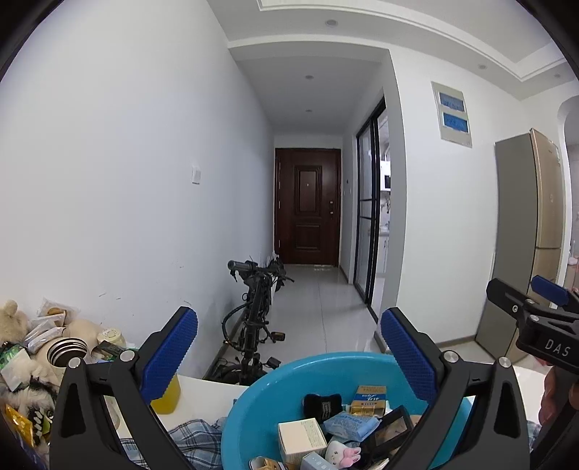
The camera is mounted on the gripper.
estimated depth of the spot at pixel [205, 91] (meters)	1.03
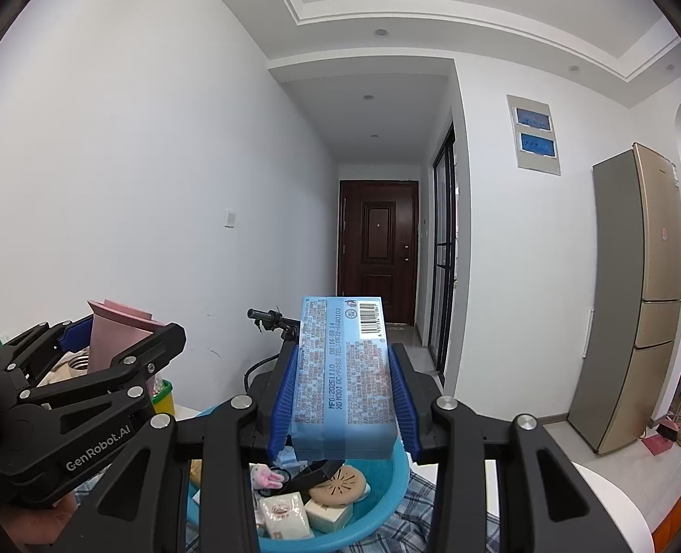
estimated depth of the spot at pixel [218, 417] (meters)	0.07
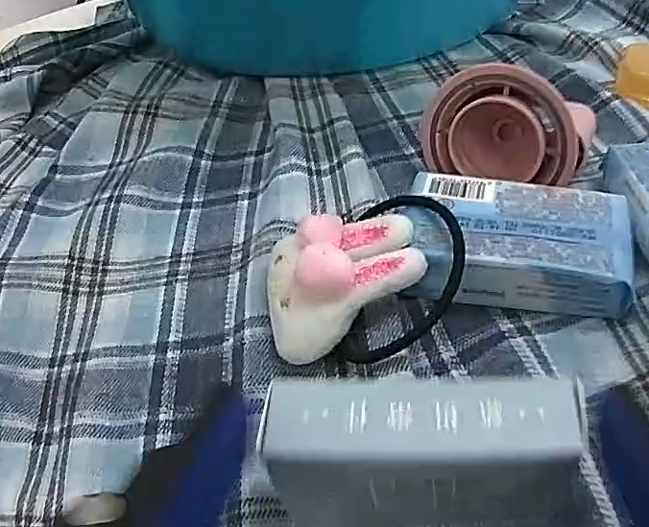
estimated depth of the spot at pixel [467, 117] (meters)	0.20
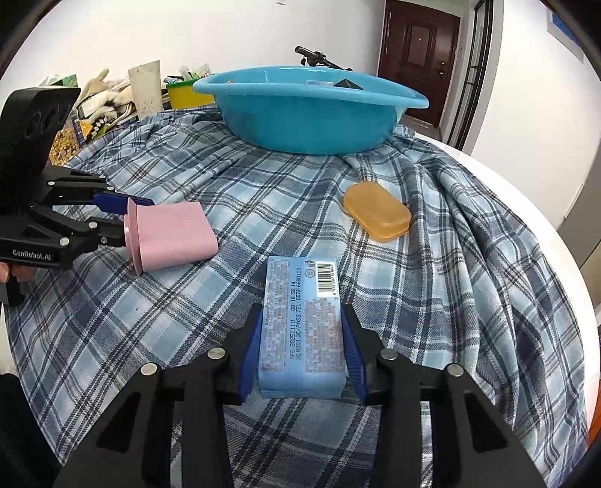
estimated depth of the spot at pixel [254, 207] (meters)	0.20
